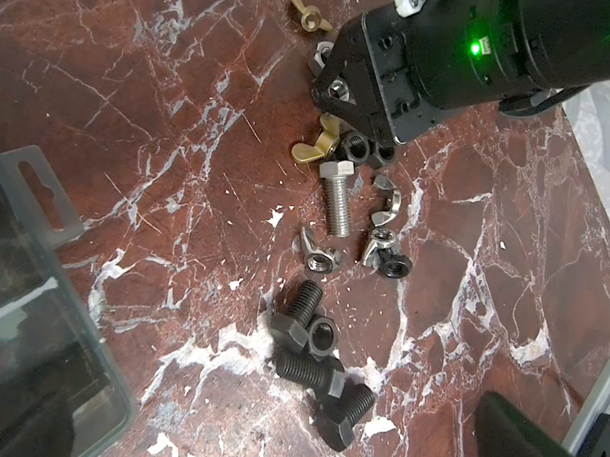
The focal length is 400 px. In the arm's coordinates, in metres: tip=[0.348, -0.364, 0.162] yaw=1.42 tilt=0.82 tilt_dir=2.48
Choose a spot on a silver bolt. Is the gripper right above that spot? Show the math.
Silver bolt: pixel (333, 170)
Spot straight below the gripper: (149, 346)
Gap right in the image ≈ 0.111 m
Gap up in the image ≈ 0.103 m
Image right, in the arm's axes = (cos(yaw), sin(yaw)) = (cos(1.42), sin(1.42)) = (0.150, 0.989)
Image up, in the arm's axes = (-sin(yaw), cos(yaw)) = (-0.989, 0.150)
Move = gap right × image right + gap up × image up = 0.111 × (0.150, 0.989) + 0.103 × (-0.989, 0.150) = (-0.085, 0.125) m
Target = tip + move = (0.348, -0.364) + (-0.085, 0.125) = (0.263, -0.239) m
Length of the move = √((-0.085)² + 0.125²) = 0.151 m
Lined up (within 0.02 m)? 0.151 ≥ 0.02, so no
